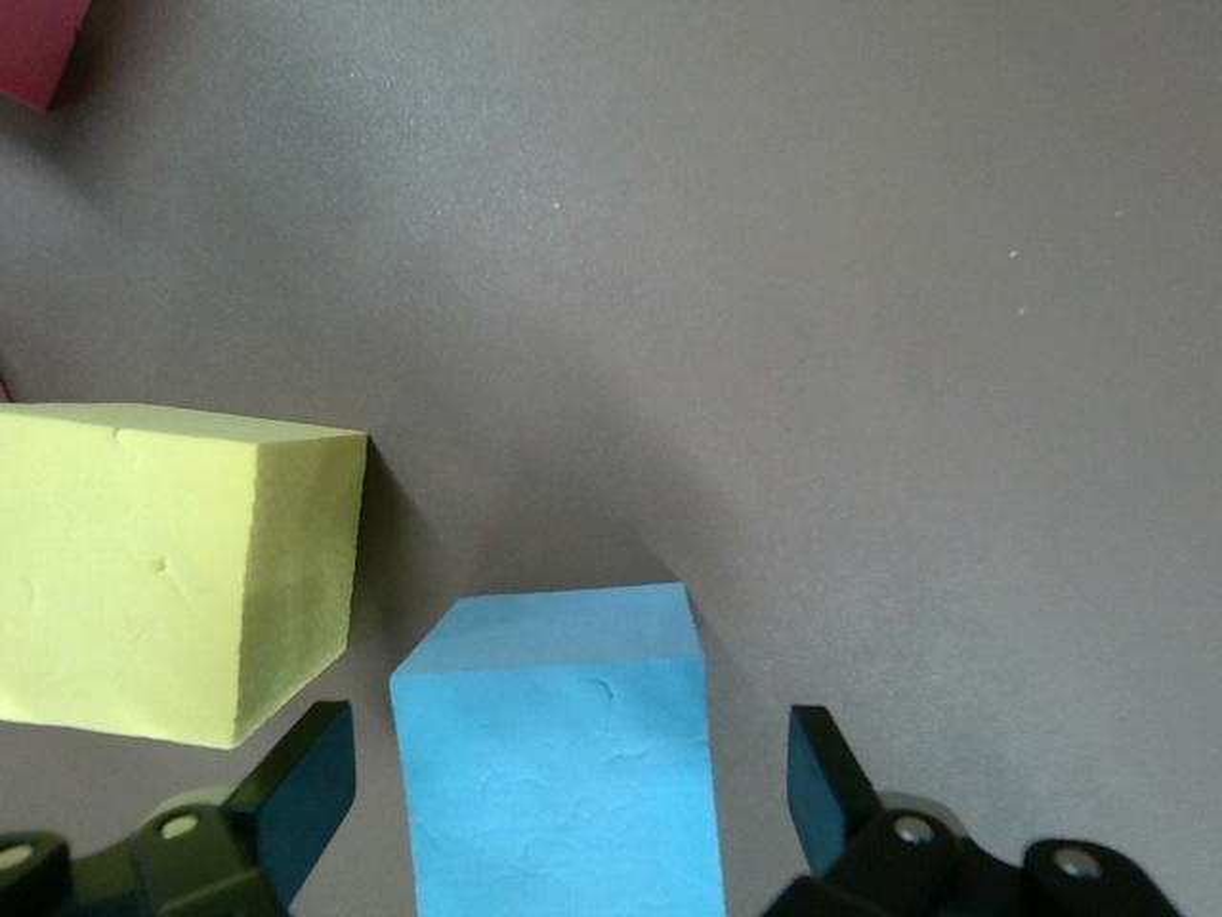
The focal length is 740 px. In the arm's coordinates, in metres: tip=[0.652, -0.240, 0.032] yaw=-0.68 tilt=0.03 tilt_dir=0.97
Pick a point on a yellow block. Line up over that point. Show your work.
Yellow block: at (180, 543)
Where the gripper would land: (570, 746)
Error right in the image ≈ -0.072 m
Error up in the image ≈ 0.051 m
Image right, in the arm's axes = (cos(yaw), sin(yaw)) = (cos(-0.68), sin(-0.68)) = (0.778, -0.629)
Image up, in the arm's axes = (-sin(yaw), cos(yaw)) = (0.629, 0.778)
Move = error right * image right + error up * image up = -0.072 * (0.778, -0.629) + 0.051 * (0.629, 0.778) = (-0.024, 0.085) m
Target = tip + move = (0.652, -0.240) + (-0.024, 0.085) = (0.628, -0.155) m
Distance to move = sqrt((-0.024)^2 + 0.085^2) = 0.088 m
Lined up to begin with (within 0.02 m)? 0.088 >= 0.02, so no
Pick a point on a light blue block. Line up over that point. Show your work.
Light blue block: at (554, 711)
Where the gripper would land: (570, 746)
Error right in the image ≈ -0.002 m
Error up in the image ≈ 0.017 m
Image right, in the arm's axes = (cos(yaw), sin(yaw)) = (cos(-0.68), sin(-0.68)) = (0.778, -0.629)
Image up, in the arm's axes = (-sin(yaw), cos(yaw)) = (0.629, 0.778)
Move = error right * image right + error up * image up = -0.002 * (0.778, -0.629) + 0.017 * (0.629, 0.778) = (0.009, 0.014) m
Target = tip + move = (0.652, -0.240) + (0.009, 0.014) = (0.661, -0.226) m
Distance to move = sqrt(0.009^2 + 0.014^2) = 0.017 m
Lined up to begin with (within 0.02 m)? 0.017 < 0.02, so yes
